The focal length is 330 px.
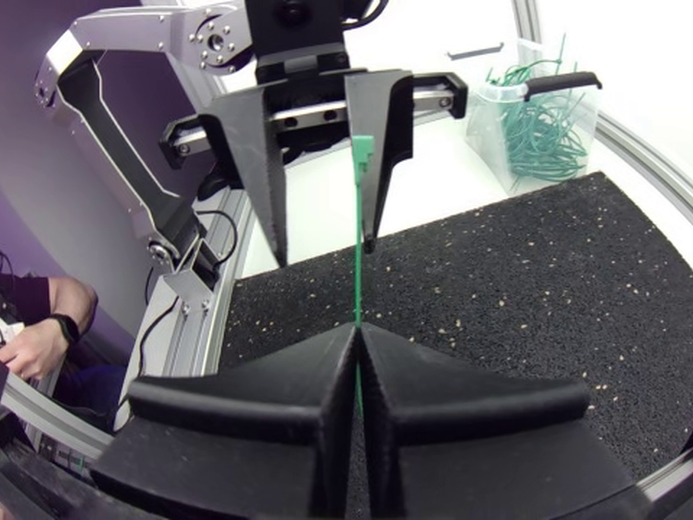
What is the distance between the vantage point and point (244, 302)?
447mm

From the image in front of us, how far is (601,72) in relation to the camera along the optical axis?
38.9 cm

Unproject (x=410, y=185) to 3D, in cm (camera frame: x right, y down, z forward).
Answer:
(10.5, -12.2, 52.2)

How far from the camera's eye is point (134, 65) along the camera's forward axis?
1.290 metres

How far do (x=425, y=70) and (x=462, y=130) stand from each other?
0.173 metres

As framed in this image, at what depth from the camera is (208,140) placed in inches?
5.77

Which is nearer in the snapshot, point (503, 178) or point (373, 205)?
point (373, 205)

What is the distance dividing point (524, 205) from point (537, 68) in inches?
9.55

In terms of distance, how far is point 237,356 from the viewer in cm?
38.3

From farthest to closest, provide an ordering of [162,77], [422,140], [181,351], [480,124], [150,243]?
1. [162,77]
2. [422,140]
3. [480,124]
4. [181,351]
5. [150,243]

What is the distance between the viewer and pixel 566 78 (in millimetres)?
266

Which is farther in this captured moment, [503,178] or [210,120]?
[503,178]

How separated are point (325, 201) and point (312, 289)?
0.212 m

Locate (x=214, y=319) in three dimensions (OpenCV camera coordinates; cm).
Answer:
(-17.8, 8.2, 41.2)

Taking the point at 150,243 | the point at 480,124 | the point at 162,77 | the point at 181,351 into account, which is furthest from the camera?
the point at 162,77

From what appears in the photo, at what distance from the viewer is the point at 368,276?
402 millimetres

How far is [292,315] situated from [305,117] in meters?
0.290

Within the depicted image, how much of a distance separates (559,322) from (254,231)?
502 mm

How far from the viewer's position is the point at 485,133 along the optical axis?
0.411 m

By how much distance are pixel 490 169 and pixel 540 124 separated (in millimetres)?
141

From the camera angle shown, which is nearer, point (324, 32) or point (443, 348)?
point (324, 32)

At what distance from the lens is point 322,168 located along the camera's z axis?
0.675 metres

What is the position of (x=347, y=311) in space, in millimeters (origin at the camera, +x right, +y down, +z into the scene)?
(1, 59, 376)
